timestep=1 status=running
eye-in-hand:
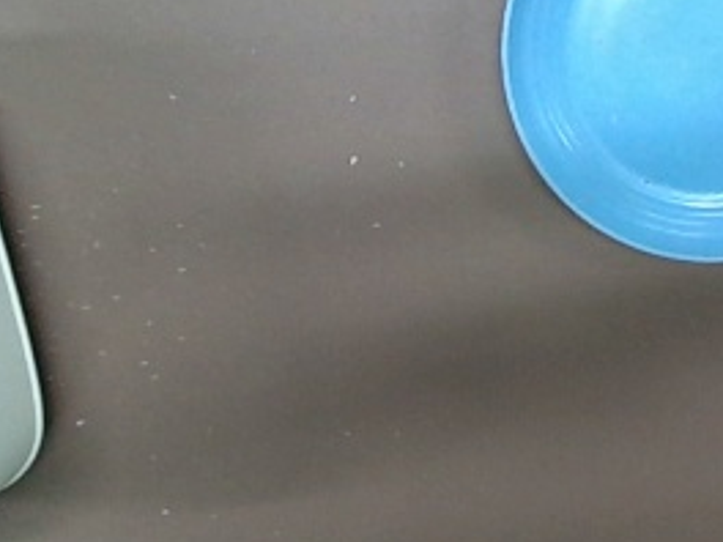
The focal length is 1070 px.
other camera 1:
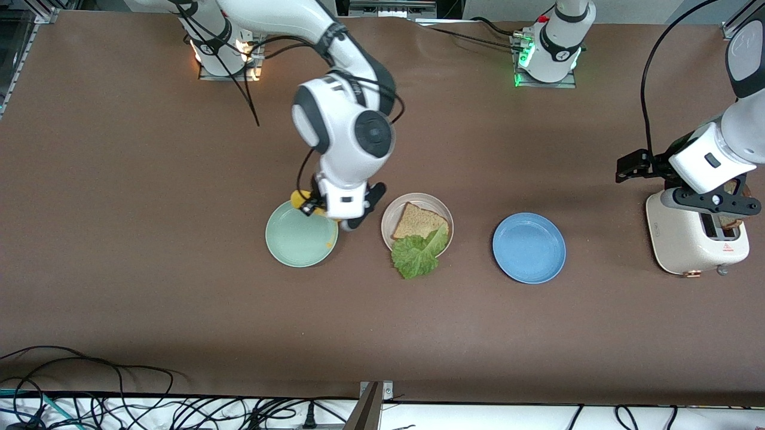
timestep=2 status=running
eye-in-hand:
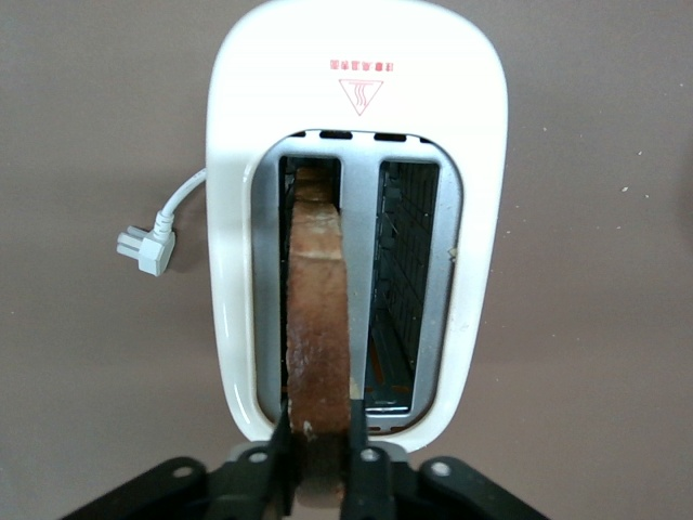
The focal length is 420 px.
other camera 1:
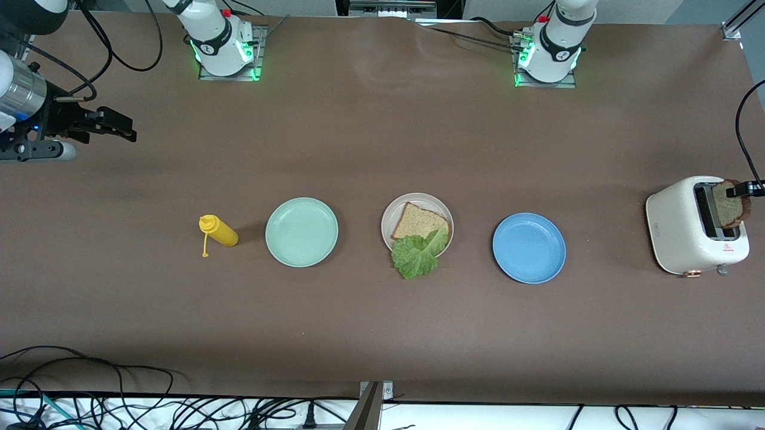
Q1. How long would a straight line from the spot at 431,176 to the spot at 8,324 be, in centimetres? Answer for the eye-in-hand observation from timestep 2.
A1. 37.8

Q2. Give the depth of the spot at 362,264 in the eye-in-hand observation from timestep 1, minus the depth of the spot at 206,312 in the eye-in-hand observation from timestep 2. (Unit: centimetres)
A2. 17.7

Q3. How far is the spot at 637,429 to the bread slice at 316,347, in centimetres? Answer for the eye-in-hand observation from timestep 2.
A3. 47.5

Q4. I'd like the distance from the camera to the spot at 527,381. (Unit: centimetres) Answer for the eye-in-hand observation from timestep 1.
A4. 54.2

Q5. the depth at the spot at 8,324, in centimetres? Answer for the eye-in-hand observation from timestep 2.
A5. 35.2

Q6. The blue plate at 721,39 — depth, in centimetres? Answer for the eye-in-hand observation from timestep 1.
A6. 47.3

